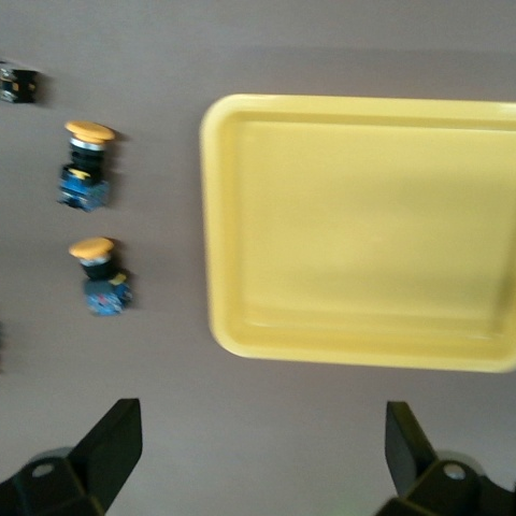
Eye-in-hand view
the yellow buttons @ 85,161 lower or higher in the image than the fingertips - higher
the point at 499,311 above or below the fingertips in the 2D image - above
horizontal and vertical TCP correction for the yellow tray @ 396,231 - 4 inches right; 2 inches up
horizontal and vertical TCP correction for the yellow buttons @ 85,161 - 7 inches left; 5 inches up
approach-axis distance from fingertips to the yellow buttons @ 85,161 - 9 inches
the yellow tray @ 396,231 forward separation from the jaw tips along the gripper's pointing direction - 10 inches
